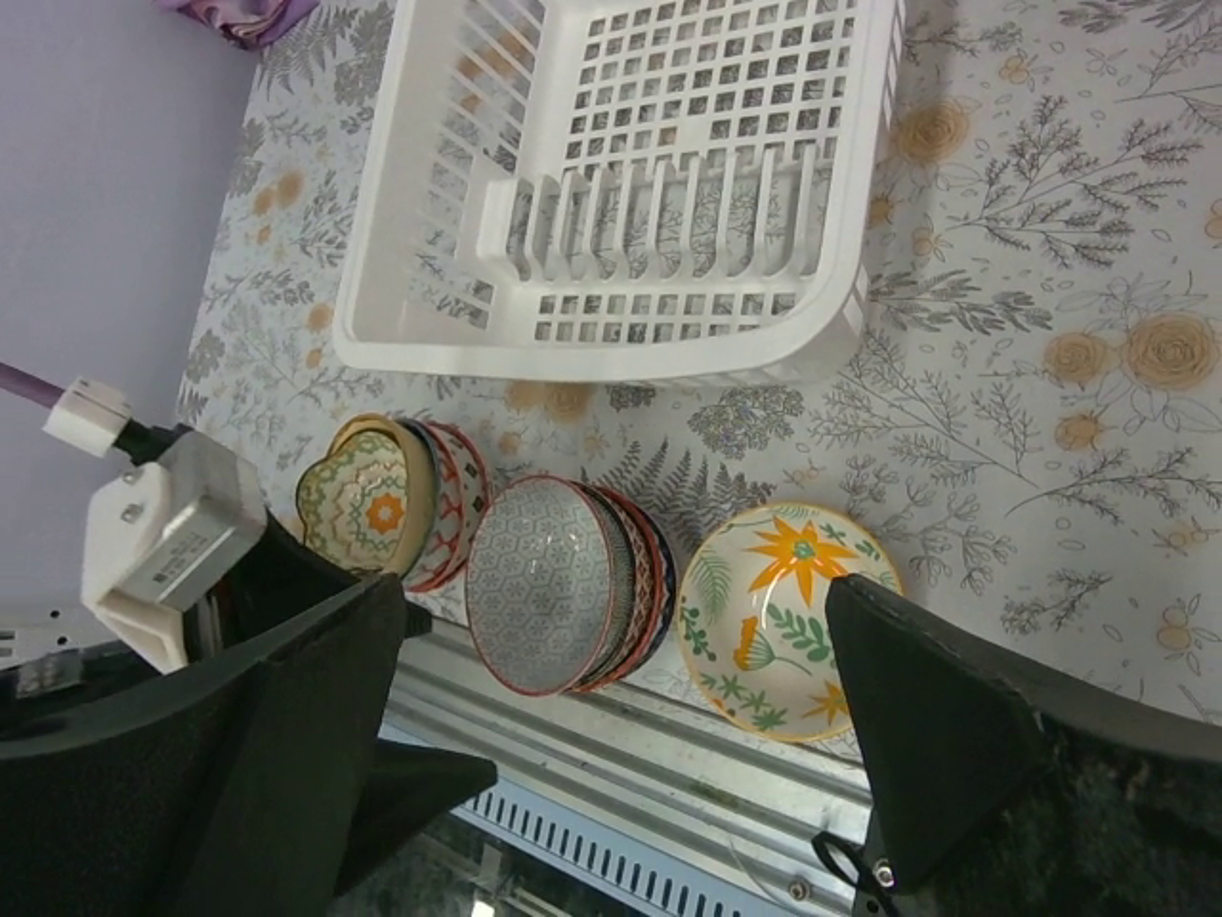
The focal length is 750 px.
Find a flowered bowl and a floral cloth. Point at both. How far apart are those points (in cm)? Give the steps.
Flowered bowl: pixel (753, 593), depth ≈ 44.4 cm
Floral cloth: pixel (1020, 428), depth ≈ 39.8 cm
Difference across the image ≈ 16.6 cm
Depth difference = 44.4 − 39.8 = 4.6 cm
Distance = √(difference across the image² + depth difference²) = √(16.6² + 4.6²) = 17.2 cm
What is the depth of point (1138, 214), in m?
0.384
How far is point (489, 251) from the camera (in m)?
0.529
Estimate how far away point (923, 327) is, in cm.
43.0
